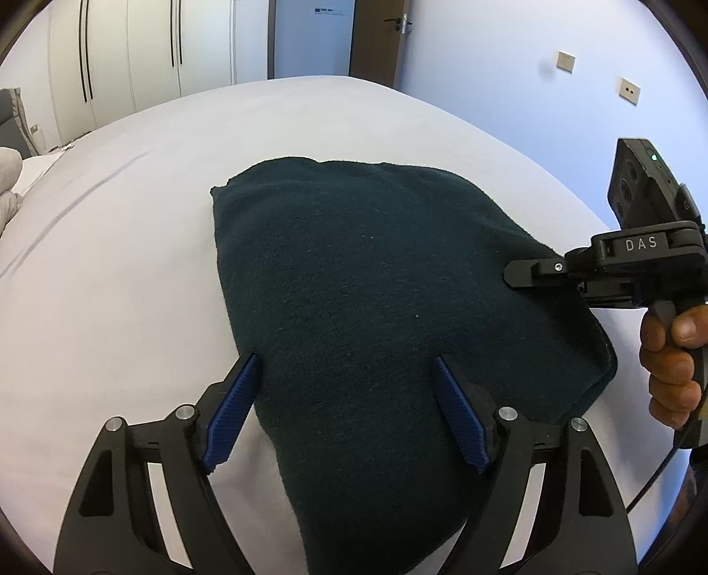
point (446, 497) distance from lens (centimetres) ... 8
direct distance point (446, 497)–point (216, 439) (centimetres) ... 9
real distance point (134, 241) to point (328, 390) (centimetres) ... 23
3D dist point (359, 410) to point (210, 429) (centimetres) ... 6
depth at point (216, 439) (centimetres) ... 7
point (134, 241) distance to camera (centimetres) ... 20
